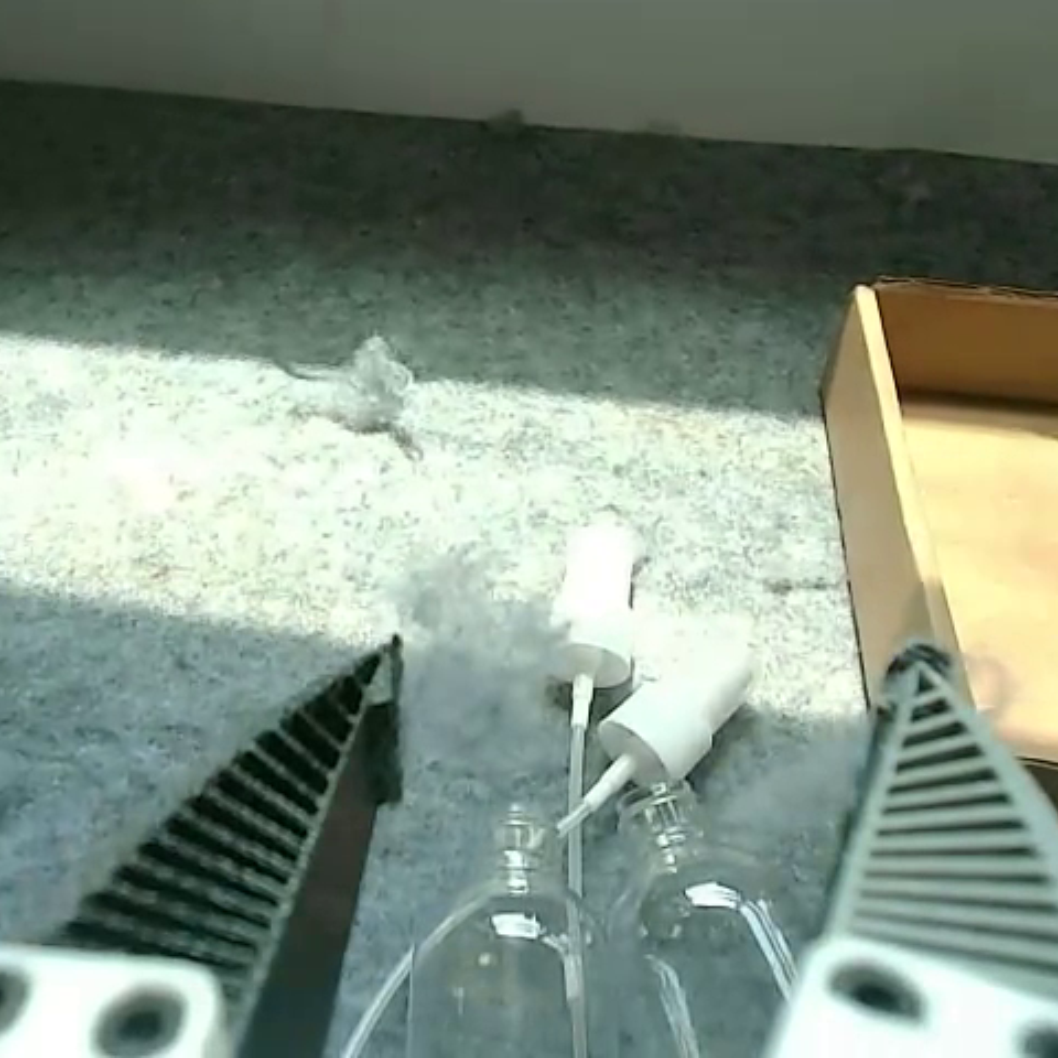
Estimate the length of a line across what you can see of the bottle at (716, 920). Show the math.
Real span ≈ 3.8 cm
Opposite edges: (611, 920), (776, 920)
Apparent span = 776 - 611 = 165 px
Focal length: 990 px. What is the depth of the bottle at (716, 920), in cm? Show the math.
Distance = focal length × real span / apparent span = 990 × 3.8 / 165 = 22.8 cm
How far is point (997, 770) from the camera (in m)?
0.097
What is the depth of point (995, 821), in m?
0.091
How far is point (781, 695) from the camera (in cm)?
26.2
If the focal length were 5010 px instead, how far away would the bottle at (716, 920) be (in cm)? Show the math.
Distance = focal length × real span / apparent span = 5010 × 3.8 / 165 = 115.4 cm
